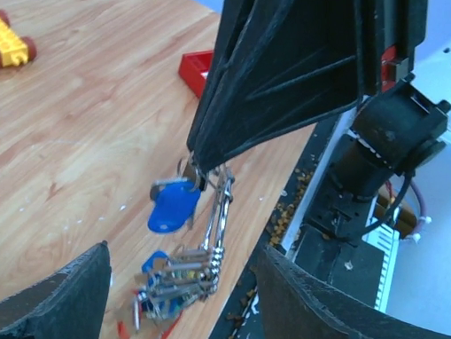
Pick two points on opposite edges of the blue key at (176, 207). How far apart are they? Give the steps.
Actual size ≈ 2.0 cm
Endpoints: (155, 200), (192, 213)
Size in pixels = √((192 - 155)² + (213 - 200)²) = 39 px
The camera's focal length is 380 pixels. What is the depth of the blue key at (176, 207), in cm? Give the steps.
Distance = focal length × actual size / size in pixels = 380 × 2.0 / 39 = 19.5 cm
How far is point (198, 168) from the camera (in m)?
0.181
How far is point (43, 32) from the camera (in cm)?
53.2
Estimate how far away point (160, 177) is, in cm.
43.1
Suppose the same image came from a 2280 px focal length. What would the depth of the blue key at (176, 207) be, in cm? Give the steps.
Distance = focal length × actual size / size in pixels = 2280 × 2.0 / 39 = 116.9 cm
